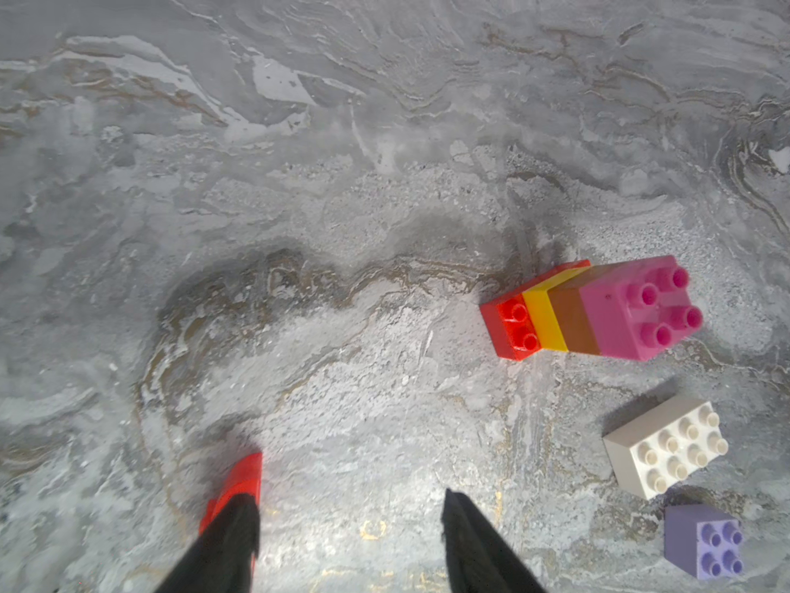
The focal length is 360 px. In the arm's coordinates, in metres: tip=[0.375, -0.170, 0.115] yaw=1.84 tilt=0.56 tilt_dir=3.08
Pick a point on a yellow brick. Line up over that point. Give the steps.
Yellow brick: at (538, 304)
Where the gripper would land: (314, 421)
Gap right in the picture ≈ 0.111 m
Gap up in the picture ≈ 0.057 m
Picture right, in the arm's axes = (cos(yaw), sin(yaw)) = (cos(1.84), sin(1.84)) = (-0.266, 0.964)
Picture up, in the arm's axes = (-sin(yaw), cos(yaw)) = (-0.964, -0.266)
Move = gap right × picture right + gap up × picture up = 0.111 × (-0.266, 0.964) + 0.057 × (-0.964, -0.266) = (-0.084, 0.092) m
Goal = tip + move = (0.375, -0.170) + (-0.084, 0.092) = (0.291, -0.078) m
Distance to move = √((-0.084)² + 0.092²) = 0.125 m
Lined up before moving (within 0.02 m)? 0.125 ≥ 0.02, so no
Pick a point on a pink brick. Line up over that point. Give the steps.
Pink brick: at (643, 316)
Where the gripper would land: (314, 421)
Gap right in the picture ≈ 0.122 m
Gap up in the picture ≈ 0.049 m
Picture right, in the arm's axes = (cos(yaw), sin(yaw)) = (cos(1.84), sin(1.84)) = (-0.266, 0.964)
Picture up, in the arm's axes = (-sin(yaw), cos(yaw)) = (-0.964, -0.266)
Move = gap right × picture right + gap up × picture up = 0.122 × (-0.266, 0.964) + 0.049 × (-0.964, -0.266) = (-0.080, 0.105) m
Goal = tip + move = (0.375, -0.170) + (-0.080, 0.105) = (0.295, -0.065) m
Distance to move = √((-0.080)² + 0.105²) = 0.132 m
Lined up before moving (within 0.02 m)? 0.132 ≥ 0.02, so no
